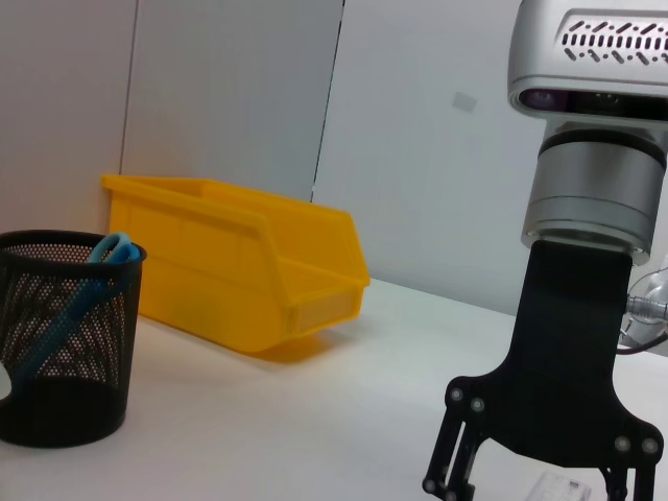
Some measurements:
The point at (257, 372) vs the point at (410, 455): is the first one nearer the camera? (Y/N) N.
Tell me the distance between the camera and the point at (195, 452). 367 millimetres.
How far into the scene is the point at (661, 407), counting from the camera? 577 millimetres.
Would the point at (350, 380) be farther from the viewpoint than the point at (114, 442)? (Y/N) Y.
how about the point at (133, 469), is it farther than 500 millimetres from the camera
(Y/N) N.
Judging from the image, how far is the point at (350, 380) from the point at (133, 469)? 211 millimetres.
